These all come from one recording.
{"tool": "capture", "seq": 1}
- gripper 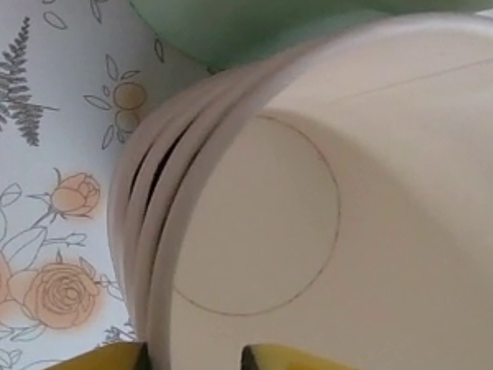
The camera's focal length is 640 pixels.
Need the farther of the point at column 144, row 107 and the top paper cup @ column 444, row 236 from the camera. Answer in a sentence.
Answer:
I'd go with the point at column 144, row 107.
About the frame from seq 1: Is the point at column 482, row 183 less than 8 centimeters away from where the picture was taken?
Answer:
No.
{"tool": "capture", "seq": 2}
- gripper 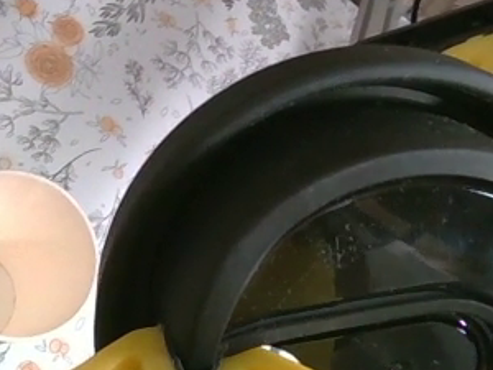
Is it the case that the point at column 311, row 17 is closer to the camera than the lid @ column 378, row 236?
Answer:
No.
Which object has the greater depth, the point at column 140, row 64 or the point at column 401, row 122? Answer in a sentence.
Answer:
The point at column 140, row 64 is farther.
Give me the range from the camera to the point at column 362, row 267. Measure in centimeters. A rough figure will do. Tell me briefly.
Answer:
Maybe 9 centimeters.
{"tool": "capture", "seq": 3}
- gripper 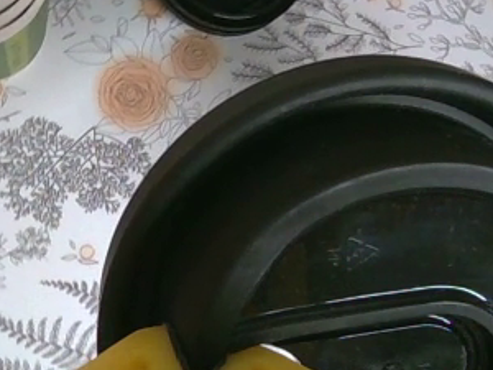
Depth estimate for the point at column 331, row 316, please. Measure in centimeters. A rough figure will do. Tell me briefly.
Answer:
Looks like 9 centimeters.
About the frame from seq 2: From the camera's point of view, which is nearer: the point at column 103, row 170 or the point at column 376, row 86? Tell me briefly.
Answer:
Closer: the point at column 376, row 86
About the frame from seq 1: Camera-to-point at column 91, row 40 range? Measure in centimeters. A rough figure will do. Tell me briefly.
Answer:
Somewhere near 24 centimeters.
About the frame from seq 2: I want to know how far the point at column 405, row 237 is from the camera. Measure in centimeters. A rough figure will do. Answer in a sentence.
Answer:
The point at column 405, row 237 sits about 9 centimeters away.
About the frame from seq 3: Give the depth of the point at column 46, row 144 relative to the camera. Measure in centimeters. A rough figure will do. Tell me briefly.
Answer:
Estimated at 34 centimeters.
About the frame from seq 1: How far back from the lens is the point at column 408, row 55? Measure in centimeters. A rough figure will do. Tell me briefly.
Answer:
Roughly 11 centimeters.
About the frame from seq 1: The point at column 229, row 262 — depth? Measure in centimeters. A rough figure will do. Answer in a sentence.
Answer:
I'd say 17 centimeters.
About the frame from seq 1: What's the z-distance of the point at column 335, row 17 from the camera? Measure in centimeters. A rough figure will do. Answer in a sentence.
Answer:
Its depth is about 14 centimeters.
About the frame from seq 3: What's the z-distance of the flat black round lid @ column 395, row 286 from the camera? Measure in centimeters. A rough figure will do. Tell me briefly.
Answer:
Approximately 10 centimeters.
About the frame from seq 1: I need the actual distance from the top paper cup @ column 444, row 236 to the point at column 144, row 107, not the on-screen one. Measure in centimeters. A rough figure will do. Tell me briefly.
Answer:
About 14 centimeters, straight-line.
